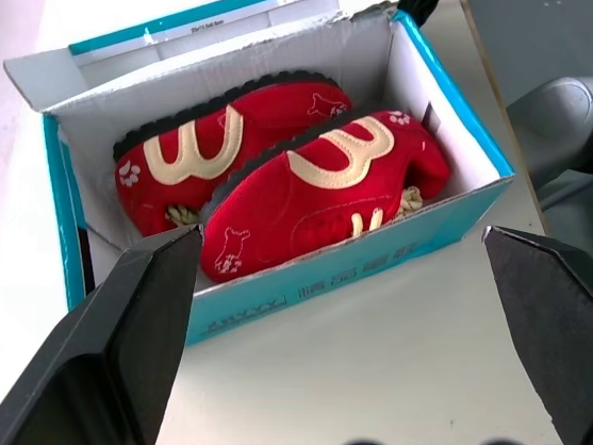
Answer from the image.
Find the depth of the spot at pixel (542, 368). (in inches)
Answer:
3.1 in
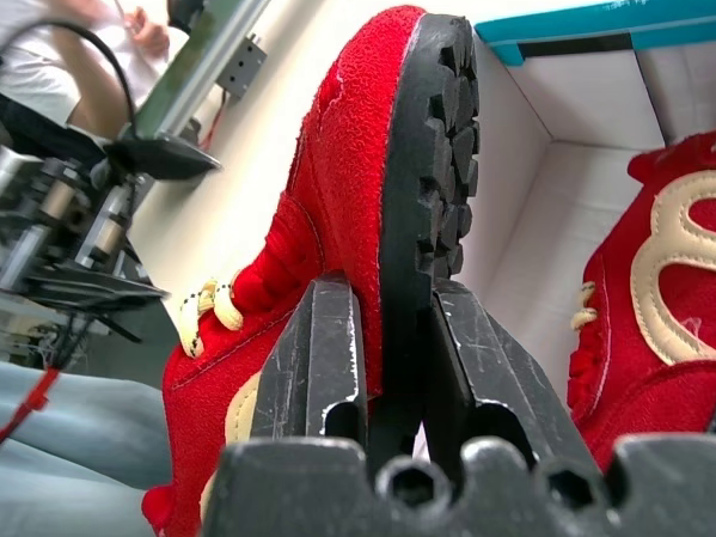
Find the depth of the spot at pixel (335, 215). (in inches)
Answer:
3.4 in
